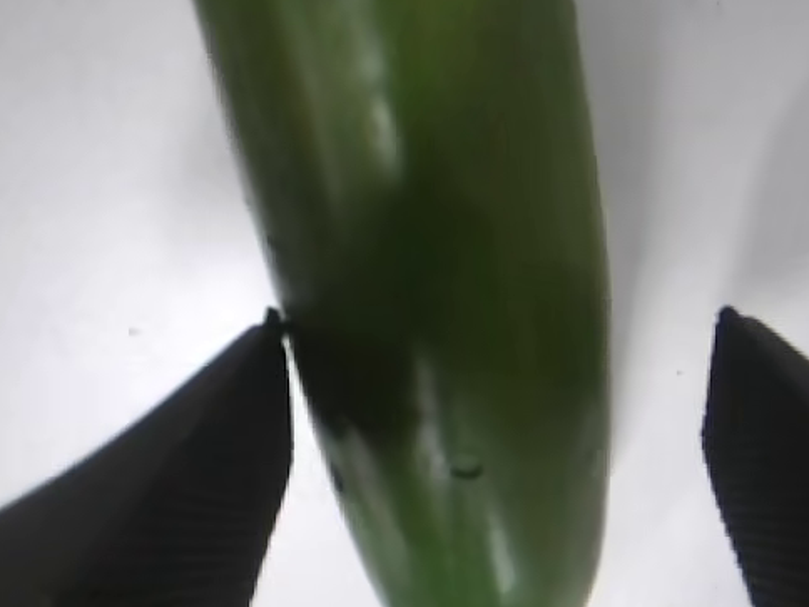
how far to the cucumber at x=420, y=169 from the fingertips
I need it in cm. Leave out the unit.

4

